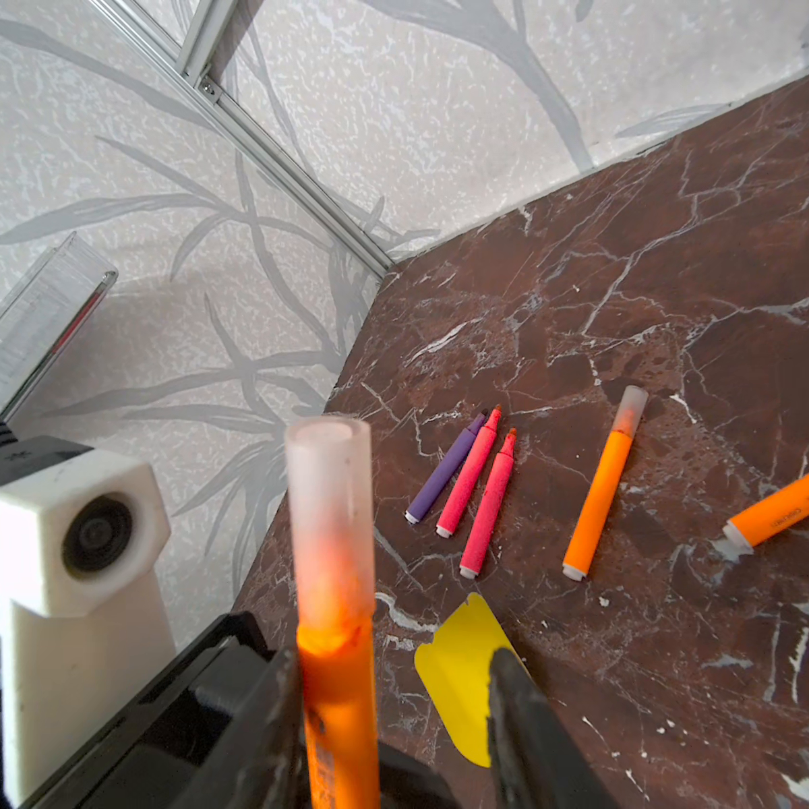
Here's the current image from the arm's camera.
To drag a cursor across this photo from the purple pen seen at (445,466) to the capped orange pen seen at (599,491), which way would you move the mouse, right or left? Return JSON.
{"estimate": "right"}

If I put my fingers on the left side of the purple pen seen at (445,466), from the camera's view, are they between the purple pen seen at (445,466) and the capped orange pen seen at (599,491)? Return JSON.
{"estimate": "no"}

